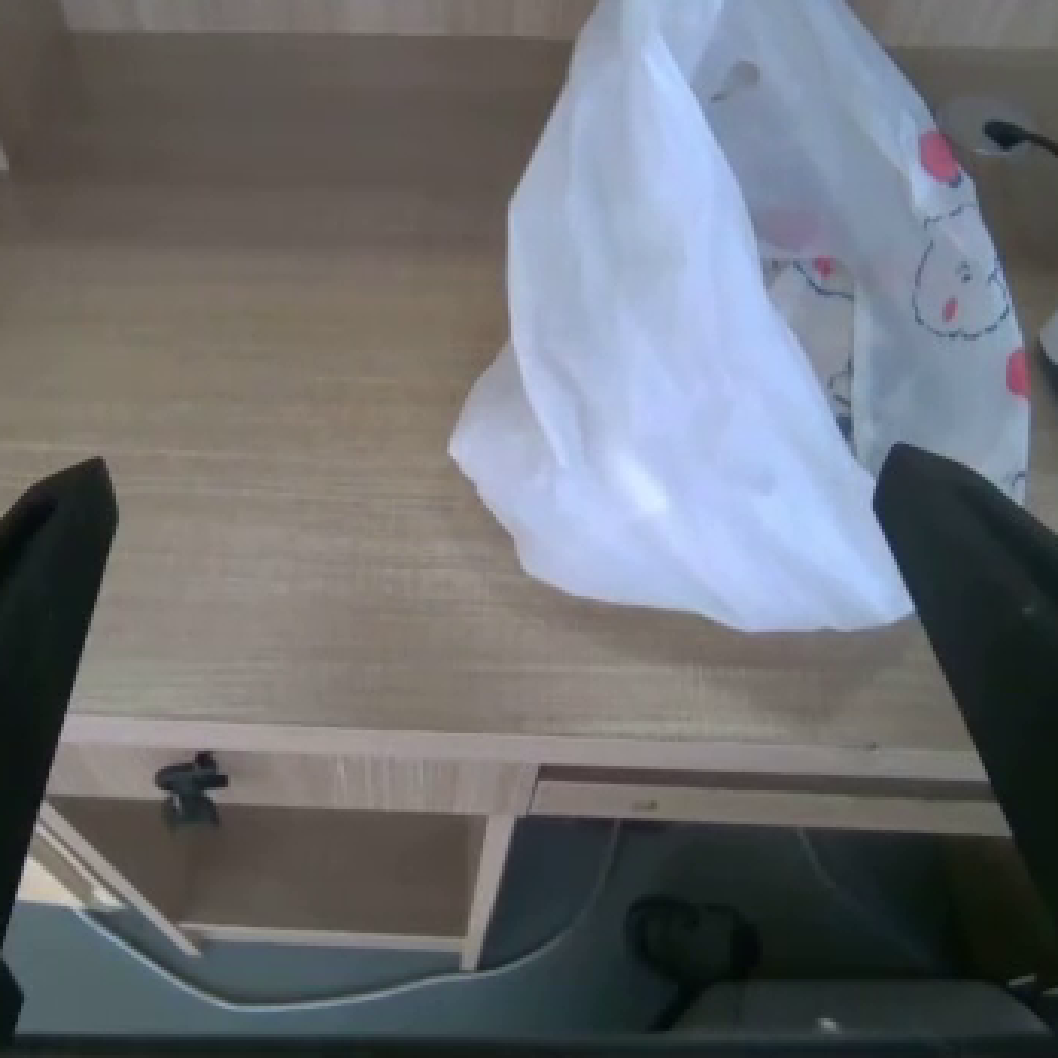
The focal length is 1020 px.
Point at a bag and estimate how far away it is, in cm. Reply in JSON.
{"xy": [767, 329], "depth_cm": 34.9}
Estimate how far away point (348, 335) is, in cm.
49.0
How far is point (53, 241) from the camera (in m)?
0.53
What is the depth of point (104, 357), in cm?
48.2
